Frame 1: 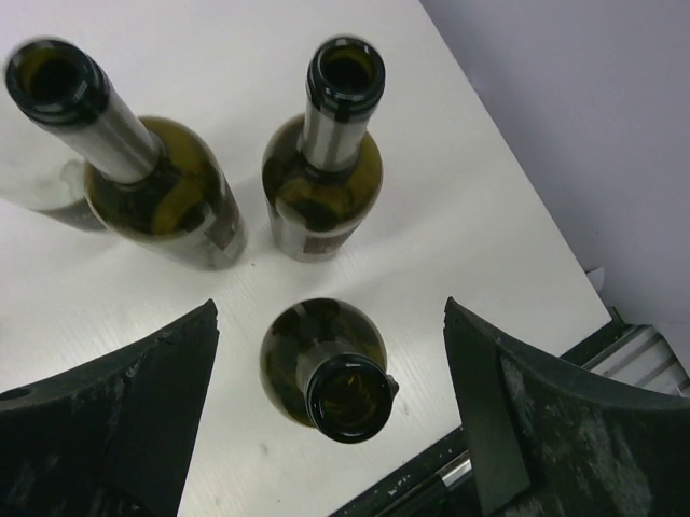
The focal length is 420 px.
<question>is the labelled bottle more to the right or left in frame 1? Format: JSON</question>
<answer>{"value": "left"}</answer>
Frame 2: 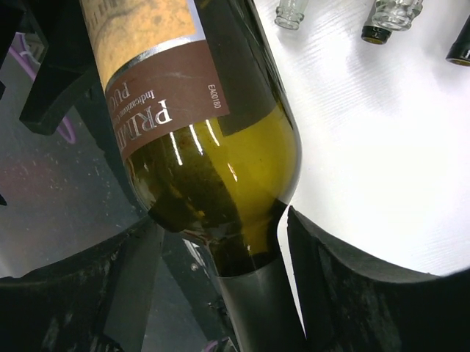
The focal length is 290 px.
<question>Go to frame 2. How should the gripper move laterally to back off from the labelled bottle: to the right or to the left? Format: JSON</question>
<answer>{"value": "left"}</answer>
